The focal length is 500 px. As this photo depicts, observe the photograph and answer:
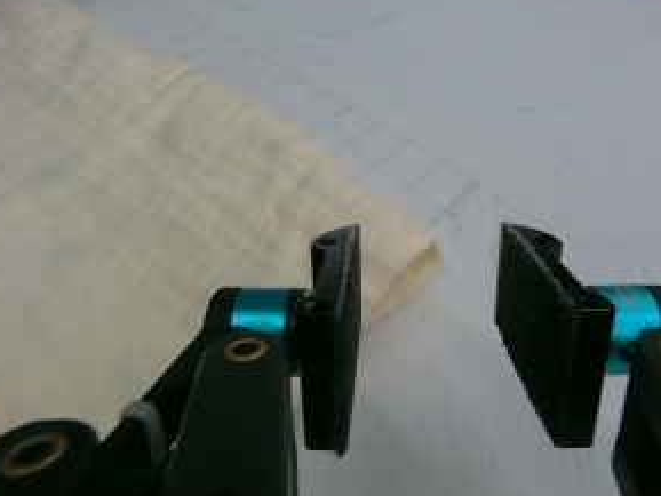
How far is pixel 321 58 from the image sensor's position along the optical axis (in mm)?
283

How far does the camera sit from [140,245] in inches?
7.74

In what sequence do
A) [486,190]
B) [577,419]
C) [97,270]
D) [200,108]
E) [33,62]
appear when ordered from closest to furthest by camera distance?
[577,419] < [97,270] < [486,190] < [200,108] < [33,62]

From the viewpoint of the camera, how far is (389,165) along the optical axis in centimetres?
22.3

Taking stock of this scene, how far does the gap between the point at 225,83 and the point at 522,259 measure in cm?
22.0

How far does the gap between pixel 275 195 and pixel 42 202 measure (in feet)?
0.31

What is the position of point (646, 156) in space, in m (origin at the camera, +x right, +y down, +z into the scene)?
(0.152, -0.044, 0.224)

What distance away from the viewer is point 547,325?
0.08 meters

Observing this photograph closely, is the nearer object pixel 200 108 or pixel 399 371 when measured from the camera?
pixel 399 371

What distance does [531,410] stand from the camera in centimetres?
14.9

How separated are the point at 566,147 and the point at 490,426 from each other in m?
0.15

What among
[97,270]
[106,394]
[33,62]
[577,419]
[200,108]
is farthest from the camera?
[33,62]

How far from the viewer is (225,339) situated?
7.3 centimetres

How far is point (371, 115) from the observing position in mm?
248

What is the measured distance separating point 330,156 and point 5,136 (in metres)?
0.15

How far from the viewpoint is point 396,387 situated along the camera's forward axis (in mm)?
156

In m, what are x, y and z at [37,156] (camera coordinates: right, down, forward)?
(-0.128, -0.040, 0.232)

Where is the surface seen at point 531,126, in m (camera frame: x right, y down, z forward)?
(0.101, -0.061, 0.239)

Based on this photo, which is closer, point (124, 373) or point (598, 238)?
point (124, 373)

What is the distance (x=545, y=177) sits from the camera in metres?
0.22

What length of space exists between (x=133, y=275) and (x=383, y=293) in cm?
9.1

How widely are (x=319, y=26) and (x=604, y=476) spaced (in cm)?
27.9

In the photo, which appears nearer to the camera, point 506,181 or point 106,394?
point 106,394
